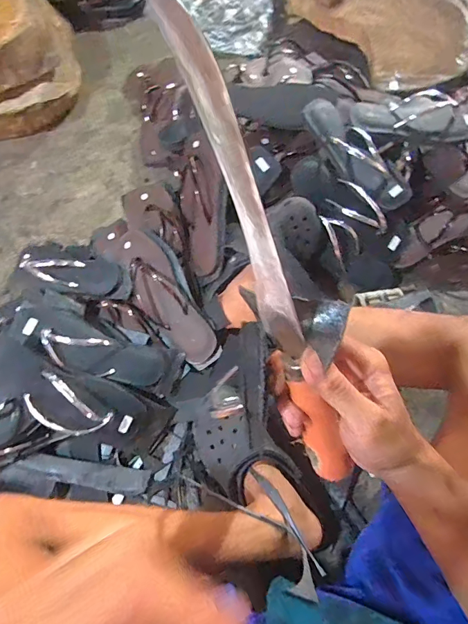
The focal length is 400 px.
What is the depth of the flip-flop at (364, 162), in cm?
66.6
